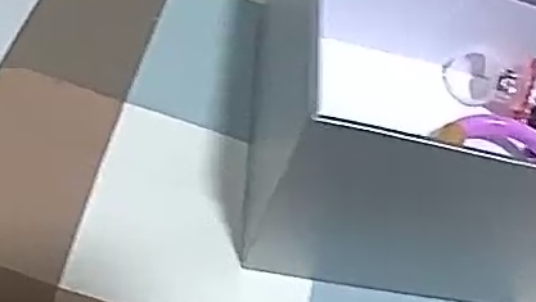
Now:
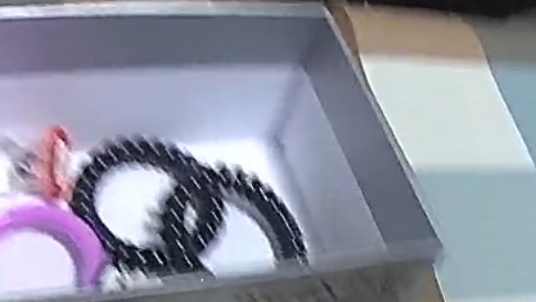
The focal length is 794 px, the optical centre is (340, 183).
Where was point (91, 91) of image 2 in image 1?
out of view
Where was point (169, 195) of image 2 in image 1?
out of view
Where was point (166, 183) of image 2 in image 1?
out of view
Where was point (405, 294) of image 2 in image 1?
out of view
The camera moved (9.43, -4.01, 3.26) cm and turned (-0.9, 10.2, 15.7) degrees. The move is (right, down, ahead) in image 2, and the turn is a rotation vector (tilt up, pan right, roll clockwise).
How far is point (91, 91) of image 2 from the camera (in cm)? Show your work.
Same point in image 1: out of view, so can't triangulate
Depth ≈ 24.3 cm
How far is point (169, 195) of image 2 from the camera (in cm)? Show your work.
Same point in image 1: out of view, so can't triangulate
Depth ≈ 26.1 cm
